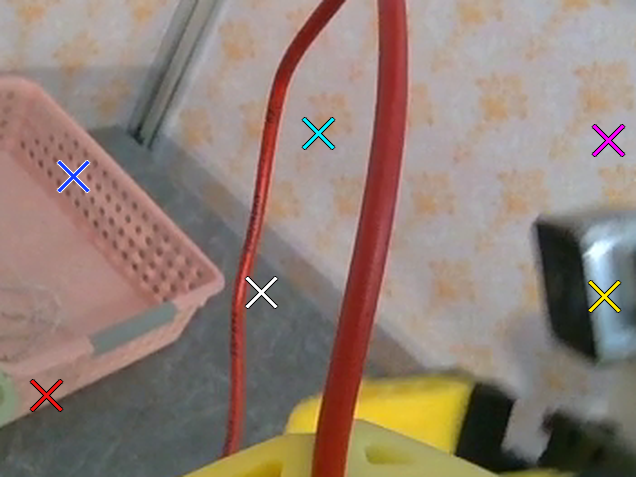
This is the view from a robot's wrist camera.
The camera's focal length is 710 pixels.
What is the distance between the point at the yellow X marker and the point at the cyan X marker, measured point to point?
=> 61.7 centimeters
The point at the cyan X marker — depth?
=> 78.6 centimeters
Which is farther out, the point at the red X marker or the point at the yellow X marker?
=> The point at the red X marker
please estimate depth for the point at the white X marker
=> 74.4 centimeters
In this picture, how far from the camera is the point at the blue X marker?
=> 66.3 centimeters
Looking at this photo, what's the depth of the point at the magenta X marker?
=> 63.9 centimeters
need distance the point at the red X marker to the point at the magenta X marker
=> 51.4 centimeters
